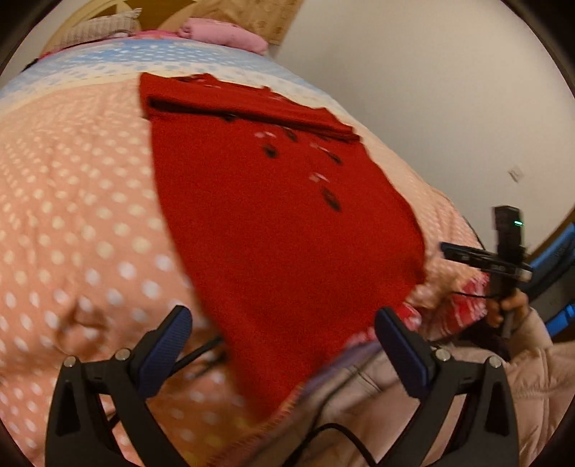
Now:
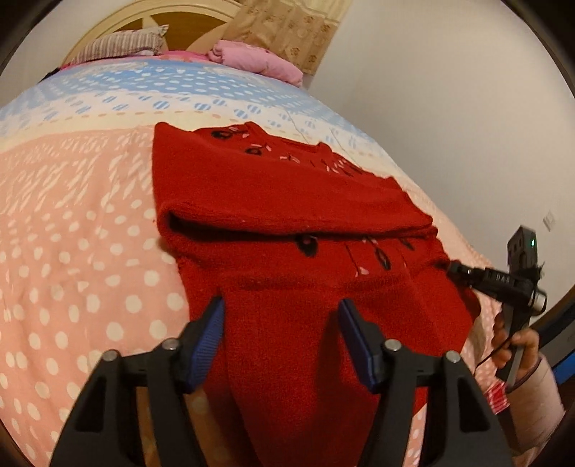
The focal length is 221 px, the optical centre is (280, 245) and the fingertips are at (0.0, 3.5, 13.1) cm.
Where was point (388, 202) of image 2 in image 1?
[312, 114]
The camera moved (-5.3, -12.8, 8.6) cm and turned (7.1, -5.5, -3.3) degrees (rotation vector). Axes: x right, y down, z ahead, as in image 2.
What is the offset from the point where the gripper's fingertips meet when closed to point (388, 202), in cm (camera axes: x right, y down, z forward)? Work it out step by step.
Match in image 1: (312, 114)
Lens distortion: too large to triangulate
Estimated depth ≈ 27.6 cm
Right of the camera ≈ 15.0 cm
Down from the camera ≈ -6.0 cm
Offset = (right, down, depth) - fingertips = (15.0, -6.0, 27.6) - (0.0, 3.5, 13.1) = (15.0, -9.5, 14.5) cm
If I closed now, would that point be between the fingertips? no
